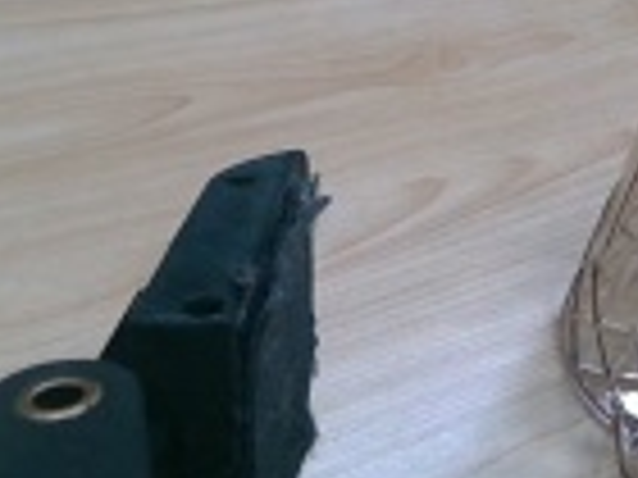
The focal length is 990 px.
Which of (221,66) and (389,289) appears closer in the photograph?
(389,289)

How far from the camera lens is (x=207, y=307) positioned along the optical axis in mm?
79

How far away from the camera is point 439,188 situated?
333 mm

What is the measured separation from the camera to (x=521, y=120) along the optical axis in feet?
1.183

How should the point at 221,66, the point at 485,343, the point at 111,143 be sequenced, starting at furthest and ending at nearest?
1. the point at 221,66
2. the point at 111,143
3. the point at 485,343

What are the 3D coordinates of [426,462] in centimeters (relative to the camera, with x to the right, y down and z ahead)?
(2.9, 5.9, 26.6)

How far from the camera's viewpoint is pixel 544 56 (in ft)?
1.275

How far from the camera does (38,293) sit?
284 mm

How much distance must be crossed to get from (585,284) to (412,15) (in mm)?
162

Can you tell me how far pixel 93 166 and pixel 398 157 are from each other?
0.101m

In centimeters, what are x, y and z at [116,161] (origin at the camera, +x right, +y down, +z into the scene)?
(-6.4, -2.5, 32.1)

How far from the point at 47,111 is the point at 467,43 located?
0.531ft

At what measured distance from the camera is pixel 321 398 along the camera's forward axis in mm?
274

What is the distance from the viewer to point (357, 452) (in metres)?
0.264

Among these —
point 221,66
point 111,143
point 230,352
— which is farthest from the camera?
point 221,66

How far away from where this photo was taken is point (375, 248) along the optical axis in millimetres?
312

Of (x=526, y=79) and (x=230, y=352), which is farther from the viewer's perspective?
(x=526, y=79)

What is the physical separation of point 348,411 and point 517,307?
0.067 m

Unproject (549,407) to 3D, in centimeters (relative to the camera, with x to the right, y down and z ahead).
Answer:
(6.6, 4.8, 28.2)

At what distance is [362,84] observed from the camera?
1.189 ft

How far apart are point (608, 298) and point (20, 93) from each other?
0.202 meters

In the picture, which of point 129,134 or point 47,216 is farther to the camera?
point 129,134

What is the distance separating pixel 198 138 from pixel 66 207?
0.051 m
